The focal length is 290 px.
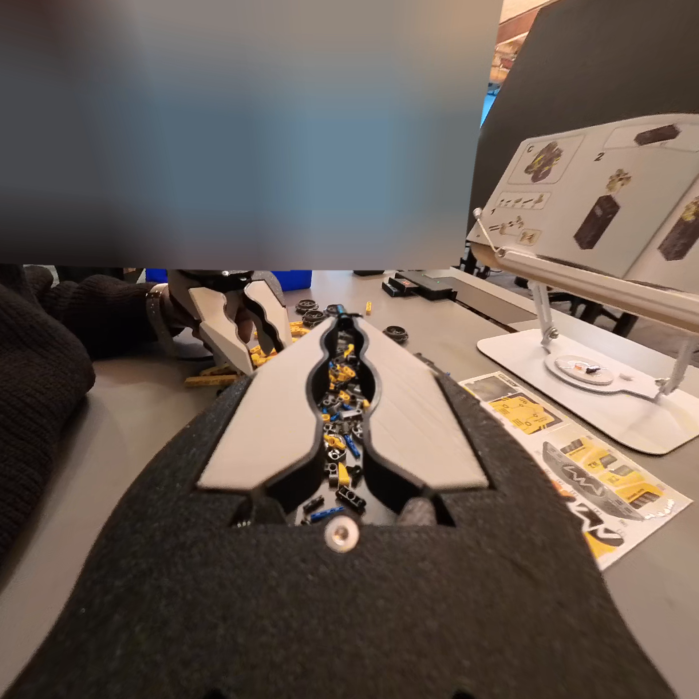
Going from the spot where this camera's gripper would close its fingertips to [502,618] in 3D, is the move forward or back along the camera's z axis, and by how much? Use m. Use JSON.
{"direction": "back", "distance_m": 0.110}

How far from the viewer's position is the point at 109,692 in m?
0.037

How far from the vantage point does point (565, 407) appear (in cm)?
32.7

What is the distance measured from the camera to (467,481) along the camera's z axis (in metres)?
0.065

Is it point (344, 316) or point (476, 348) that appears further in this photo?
point (476, 348)

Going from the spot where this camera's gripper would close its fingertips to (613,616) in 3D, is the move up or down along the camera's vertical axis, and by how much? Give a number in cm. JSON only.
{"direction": "down", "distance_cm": 5.6}

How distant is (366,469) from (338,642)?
3.7 centimetres

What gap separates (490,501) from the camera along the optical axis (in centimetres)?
6.2

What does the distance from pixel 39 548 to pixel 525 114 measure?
2.006 ft

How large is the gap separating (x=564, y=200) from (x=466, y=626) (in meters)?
0.378

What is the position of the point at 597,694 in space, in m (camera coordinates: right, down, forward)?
(0.031, 0.043, 0.037)

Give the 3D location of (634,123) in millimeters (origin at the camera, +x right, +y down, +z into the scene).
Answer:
(251, -199, 258)

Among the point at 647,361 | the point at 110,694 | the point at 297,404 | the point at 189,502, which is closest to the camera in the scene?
the point at 110,694

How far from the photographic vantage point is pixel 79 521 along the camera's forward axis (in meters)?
0.198

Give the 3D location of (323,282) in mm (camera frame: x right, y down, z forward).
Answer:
(-58, -150, 653)

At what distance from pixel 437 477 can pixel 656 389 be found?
45.0cm

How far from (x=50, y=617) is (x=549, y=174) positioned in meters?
0.529

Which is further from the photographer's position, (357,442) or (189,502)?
(357,442)

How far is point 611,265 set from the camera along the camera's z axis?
0.260 meters

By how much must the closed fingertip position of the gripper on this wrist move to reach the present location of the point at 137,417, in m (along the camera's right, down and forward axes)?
(-0.204, 0.080, 0.129)

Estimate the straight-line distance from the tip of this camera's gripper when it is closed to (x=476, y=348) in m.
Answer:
0.339

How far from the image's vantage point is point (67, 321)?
0.342 m

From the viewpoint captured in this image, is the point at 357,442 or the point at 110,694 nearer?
the point at 110,694

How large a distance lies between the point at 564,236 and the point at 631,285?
79 mm

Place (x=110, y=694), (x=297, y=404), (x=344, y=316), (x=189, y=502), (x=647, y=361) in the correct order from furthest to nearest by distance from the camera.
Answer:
(x=647, y=361) → (x=344, y=316) → (x=297, y=404) → (x=189, y=502) → (x=110, y=694)

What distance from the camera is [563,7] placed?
0.345 metres

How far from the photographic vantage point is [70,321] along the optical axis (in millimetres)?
343
